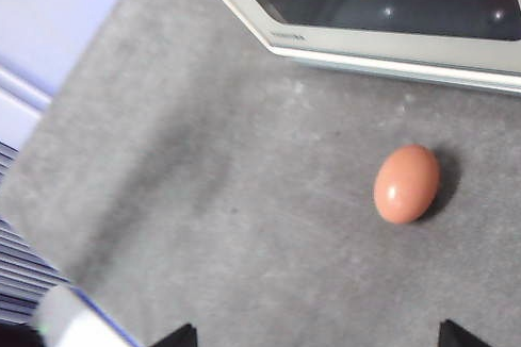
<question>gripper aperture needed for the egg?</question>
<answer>approx. 0.043 m</answer>
